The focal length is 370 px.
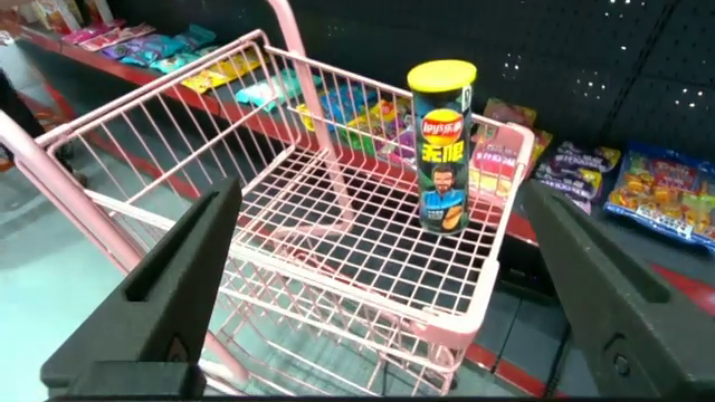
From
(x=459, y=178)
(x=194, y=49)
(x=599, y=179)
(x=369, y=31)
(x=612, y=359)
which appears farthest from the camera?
(x=194, y=49)

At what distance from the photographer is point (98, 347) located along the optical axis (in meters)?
0.067

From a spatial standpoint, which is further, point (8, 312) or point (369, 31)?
point (8, 312)

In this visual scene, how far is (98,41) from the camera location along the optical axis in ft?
4.179

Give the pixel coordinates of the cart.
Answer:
[145, 105]

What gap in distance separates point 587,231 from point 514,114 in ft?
2.671

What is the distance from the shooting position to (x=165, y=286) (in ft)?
0.267

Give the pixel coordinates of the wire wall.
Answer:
(382, 239)

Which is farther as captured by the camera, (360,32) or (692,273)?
(360,32)

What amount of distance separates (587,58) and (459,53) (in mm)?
250

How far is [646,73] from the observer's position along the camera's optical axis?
0.659 m

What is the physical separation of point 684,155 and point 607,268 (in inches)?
32.85

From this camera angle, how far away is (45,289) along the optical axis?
126.8cm

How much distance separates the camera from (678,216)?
584 mm

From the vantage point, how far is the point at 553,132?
2.636 feet

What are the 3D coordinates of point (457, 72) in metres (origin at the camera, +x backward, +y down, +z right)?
(-0.370, -0.139, 0.102)

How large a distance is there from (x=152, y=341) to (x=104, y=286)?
1.497 metres

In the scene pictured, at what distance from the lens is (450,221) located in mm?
463

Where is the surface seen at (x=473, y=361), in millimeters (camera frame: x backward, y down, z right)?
(-863, 366, 274)
